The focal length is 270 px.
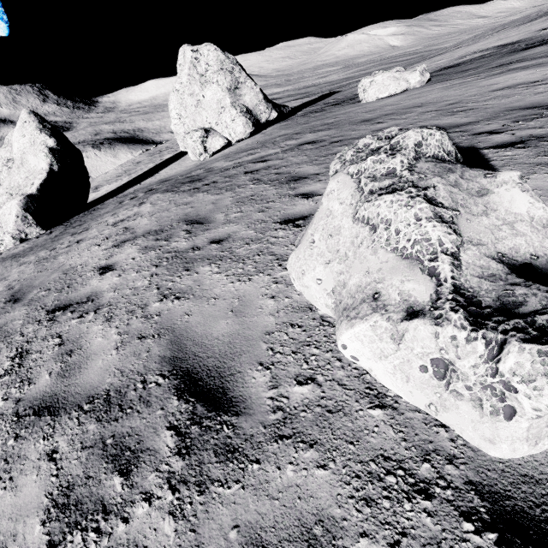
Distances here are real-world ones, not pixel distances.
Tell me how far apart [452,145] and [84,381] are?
4.50 m

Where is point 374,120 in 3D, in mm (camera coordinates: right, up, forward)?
(3563, 5443, 9703)

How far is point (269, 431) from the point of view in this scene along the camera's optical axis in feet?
6.63

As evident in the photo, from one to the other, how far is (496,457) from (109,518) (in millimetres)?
2475

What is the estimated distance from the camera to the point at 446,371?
1.64 metres

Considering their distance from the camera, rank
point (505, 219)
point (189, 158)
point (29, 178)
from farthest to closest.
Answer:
point (189, 158) → point (29, 178) → point (505, 219)

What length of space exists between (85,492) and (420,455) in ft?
7.72

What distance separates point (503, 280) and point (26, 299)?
744 centimetres

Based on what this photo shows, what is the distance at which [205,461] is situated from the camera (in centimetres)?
197

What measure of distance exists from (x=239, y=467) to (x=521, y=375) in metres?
1.75

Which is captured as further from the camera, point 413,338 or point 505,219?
point 505,219

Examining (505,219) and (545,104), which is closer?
(505,219)

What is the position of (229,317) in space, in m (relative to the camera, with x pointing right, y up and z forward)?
(-0.51, -0.49, 3.13)

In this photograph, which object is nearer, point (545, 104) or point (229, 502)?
point (229, 502)

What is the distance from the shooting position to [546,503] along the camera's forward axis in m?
1.41

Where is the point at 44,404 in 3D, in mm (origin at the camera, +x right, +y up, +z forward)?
(-2348, -1334, 2799)

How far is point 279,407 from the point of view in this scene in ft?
7.06

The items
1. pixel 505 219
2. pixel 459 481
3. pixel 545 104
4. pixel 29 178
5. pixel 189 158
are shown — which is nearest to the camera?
pixel 459 481

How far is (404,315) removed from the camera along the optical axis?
1.83 meters

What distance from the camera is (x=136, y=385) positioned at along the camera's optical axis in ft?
8.76

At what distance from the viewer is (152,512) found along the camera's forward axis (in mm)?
1800

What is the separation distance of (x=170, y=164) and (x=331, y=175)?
20851 millimetres

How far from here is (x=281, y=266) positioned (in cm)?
365
